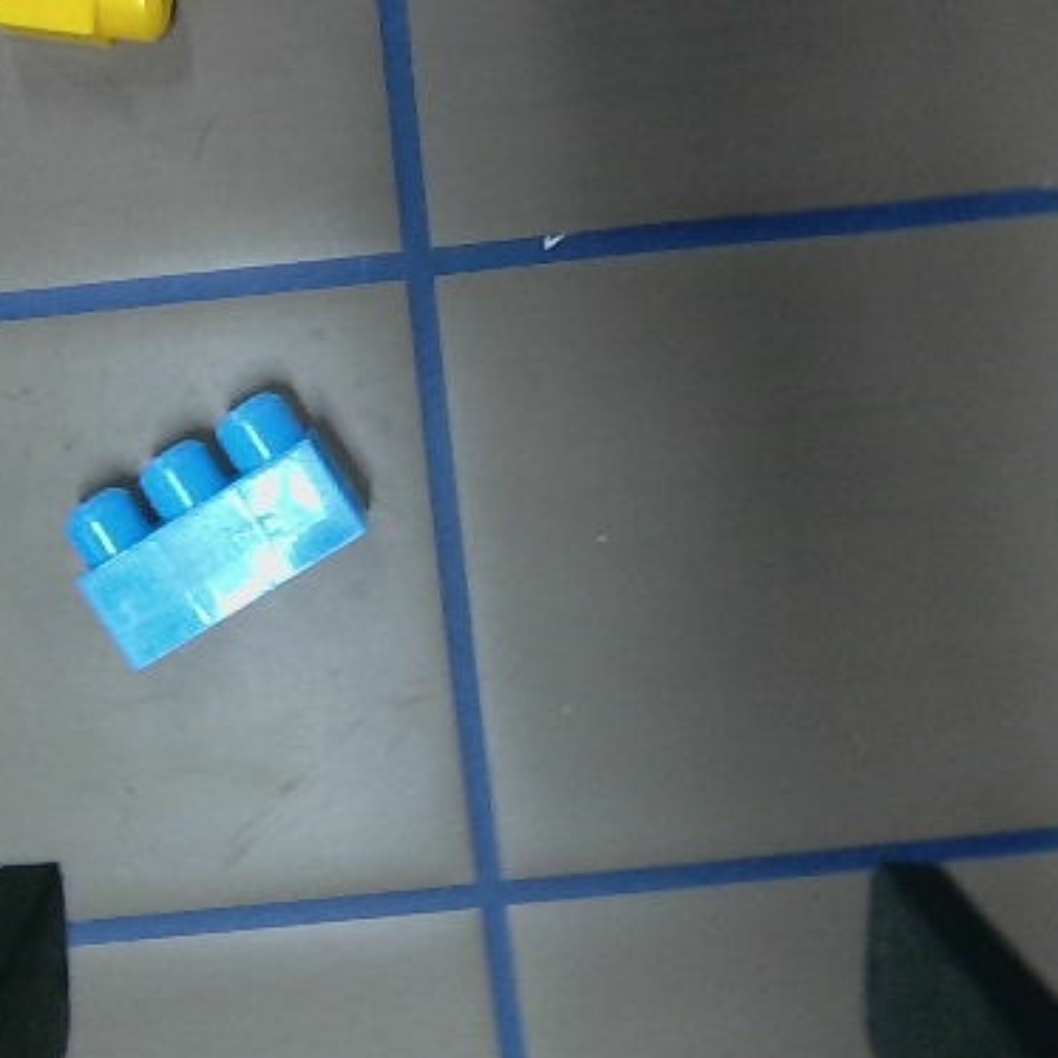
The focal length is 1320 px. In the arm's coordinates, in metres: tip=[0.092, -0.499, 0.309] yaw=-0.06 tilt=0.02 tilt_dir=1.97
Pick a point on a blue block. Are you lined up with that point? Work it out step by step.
Blue block: at (236, 523)
Where the gripper would land: (424, 492)
Gap right in the image ≈ -0.064 m
Gap up in the image ≈ -0.004 m
Image right, in the arm's axes = (cos(yaw), sin(yaw)) = (cos(-0.06), sin(-0.06)) = (0.998, -0.060)
Image up, in the arm's axes = (-sin(yaw), cos(yaw)) = (0.060, 0.998)
Move = gap right × image right + gap up × image up = -0.064 × (0.998, -0.060) + (-0.004) × (0.060, 0.998) = (-0.064, 0.000) m
Target = tip + move = (0.092, -0.499) + (-0.064, 0.000) = (0.028, -0.499) m
Distance to move = √((-0.064)² + 0.000²) = 0.064 m
Lined up (within 0.02 m)? 0.064 ≥ 0.02, so no
